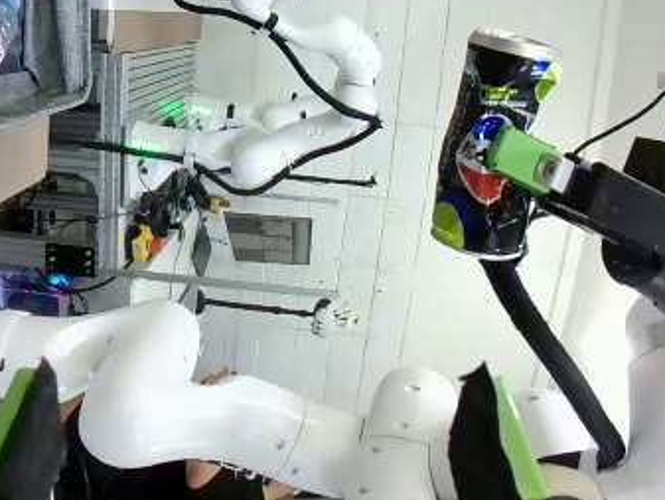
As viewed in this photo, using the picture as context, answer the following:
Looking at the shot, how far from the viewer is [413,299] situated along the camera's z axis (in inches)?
138.36

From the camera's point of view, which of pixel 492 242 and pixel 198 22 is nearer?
pixel 492 242

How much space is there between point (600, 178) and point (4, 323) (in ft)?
2.37

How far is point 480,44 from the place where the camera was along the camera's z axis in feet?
1.13

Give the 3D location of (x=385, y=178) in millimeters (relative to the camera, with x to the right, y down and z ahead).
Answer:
(256, -332, 3382)

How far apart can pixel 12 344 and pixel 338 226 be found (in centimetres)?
267.6

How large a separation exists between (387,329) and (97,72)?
7.217 feet

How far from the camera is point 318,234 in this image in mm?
3438

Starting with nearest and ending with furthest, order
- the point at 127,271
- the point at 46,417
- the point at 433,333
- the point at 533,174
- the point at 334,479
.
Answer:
the point at 46,417
the point at 533,174
the point at 334,479
the point at 127,271
the point at 433,333

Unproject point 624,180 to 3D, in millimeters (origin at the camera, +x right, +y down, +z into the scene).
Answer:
(146, -32, 336)

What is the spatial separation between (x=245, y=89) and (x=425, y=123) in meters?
0.88

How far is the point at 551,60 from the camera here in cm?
34.1

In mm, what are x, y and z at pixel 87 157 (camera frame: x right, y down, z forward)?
(-648, -246, 1820)

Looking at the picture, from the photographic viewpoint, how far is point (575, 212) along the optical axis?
0.35m

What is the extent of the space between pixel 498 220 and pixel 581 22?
126.22 inches

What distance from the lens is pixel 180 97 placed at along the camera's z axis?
8.254 feet

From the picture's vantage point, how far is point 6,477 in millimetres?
103

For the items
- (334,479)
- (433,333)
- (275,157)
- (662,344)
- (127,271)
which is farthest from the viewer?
(433,333)

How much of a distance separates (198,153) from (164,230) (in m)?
0.41

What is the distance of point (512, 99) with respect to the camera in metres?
0.34

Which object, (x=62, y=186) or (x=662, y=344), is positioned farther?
(x=62, y=186)

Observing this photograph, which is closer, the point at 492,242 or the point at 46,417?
the point at 46,417

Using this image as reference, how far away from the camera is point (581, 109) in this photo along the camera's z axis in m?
3.29
